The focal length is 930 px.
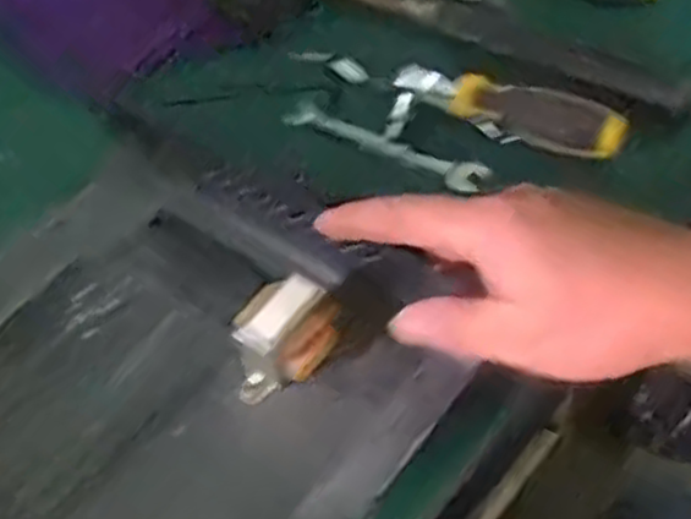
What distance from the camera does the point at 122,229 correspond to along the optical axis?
0.448 meters

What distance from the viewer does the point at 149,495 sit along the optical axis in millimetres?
365

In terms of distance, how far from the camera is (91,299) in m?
0.426

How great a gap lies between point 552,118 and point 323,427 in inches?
7.82

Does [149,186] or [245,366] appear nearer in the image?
[245,366]

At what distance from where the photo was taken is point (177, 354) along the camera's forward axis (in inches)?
15.69

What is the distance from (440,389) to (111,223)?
0.596 feet

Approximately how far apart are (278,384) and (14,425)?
0.358 feet

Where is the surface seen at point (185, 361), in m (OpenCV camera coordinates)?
(-0.067, 0.043, 0.396)

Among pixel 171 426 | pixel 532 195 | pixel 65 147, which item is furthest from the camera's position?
pixel 65 147

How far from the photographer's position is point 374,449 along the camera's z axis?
1.210 feet

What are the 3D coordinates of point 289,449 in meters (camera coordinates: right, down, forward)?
(-0.022, 0.076, 0.372)

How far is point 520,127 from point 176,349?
0.203m

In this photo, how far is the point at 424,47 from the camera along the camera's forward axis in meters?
0.512

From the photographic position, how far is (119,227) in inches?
17.67

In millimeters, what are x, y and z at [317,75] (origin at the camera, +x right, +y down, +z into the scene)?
(-15, -102, 522)

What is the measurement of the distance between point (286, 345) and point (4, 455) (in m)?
0.123

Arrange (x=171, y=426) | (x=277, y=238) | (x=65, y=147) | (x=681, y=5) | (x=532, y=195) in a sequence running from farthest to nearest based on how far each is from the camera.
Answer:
1. (x=681, y=5)
2. (x=65, y=147)
3. (x=277, y=238)
4. (x=171, y=426)
5. (x=532, y=195)

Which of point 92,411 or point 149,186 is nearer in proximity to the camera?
point 92,411

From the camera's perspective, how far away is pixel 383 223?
356 millimetres

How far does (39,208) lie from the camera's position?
46.0 centimetres

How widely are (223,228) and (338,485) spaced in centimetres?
14.2

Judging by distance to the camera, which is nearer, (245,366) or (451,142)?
(245,366)
